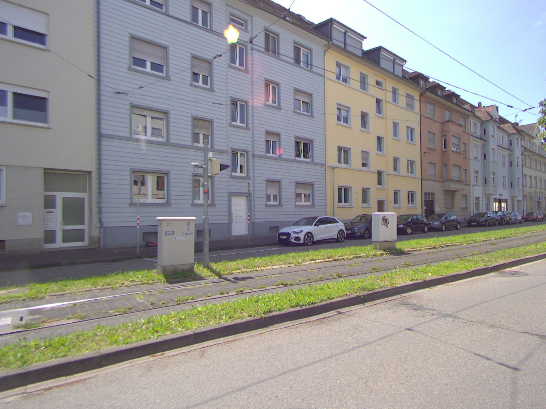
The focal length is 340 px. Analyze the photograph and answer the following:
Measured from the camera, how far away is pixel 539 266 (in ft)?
28.2

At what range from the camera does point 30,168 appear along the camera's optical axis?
45.2 feet

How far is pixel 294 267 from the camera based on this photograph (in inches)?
371

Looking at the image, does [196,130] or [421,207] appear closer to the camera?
[196,130]

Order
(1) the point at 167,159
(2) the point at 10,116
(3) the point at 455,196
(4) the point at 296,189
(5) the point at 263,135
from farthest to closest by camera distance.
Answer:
1. (3) the point at 455,196
2. (4) the point at 296,189
3. (5) the point at 263,135
4. (1) the point at 167,159
5. (2) the point at 10,116

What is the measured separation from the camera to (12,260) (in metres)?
12.1

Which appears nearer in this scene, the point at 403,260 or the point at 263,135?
the point at 403,260

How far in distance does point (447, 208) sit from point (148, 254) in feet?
113

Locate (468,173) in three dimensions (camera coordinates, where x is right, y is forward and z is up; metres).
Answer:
(25.26, 41.69, 3.81)

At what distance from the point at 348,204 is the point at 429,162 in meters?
15.1

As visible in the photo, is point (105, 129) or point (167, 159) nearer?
point (105, 129)

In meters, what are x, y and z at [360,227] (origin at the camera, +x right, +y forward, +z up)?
(5.36, 20.12, -1.33)

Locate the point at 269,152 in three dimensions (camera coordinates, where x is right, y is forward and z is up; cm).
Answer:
(-19, 2141, 320)

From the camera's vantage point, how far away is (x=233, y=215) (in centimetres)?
1981

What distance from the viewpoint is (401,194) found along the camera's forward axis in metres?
31.0

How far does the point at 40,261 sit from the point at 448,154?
122ft

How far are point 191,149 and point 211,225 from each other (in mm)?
4007

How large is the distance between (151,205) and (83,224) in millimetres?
2871

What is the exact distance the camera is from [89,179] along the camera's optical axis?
15.0 meters

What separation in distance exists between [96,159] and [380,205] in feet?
73.6

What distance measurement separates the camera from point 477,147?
1728 inches

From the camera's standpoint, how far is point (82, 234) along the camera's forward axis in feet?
50.4

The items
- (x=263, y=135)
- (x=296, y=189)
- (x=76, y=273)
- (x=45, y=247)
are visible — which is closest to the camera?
(x=76, y=273)
